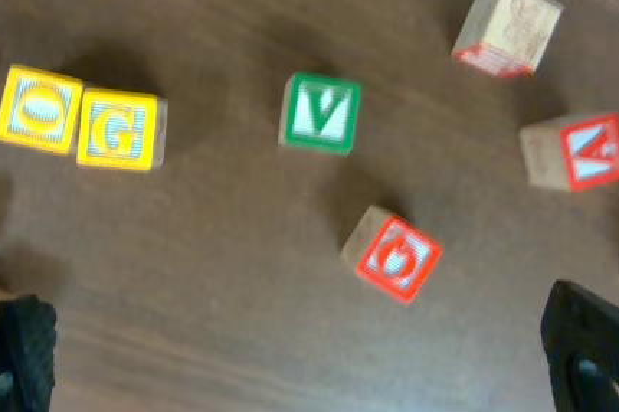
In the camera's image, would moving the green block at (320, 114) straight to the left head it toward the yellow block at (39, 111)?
yes
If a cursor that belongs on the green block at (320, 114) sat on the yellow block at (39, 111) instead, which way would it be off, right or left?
left
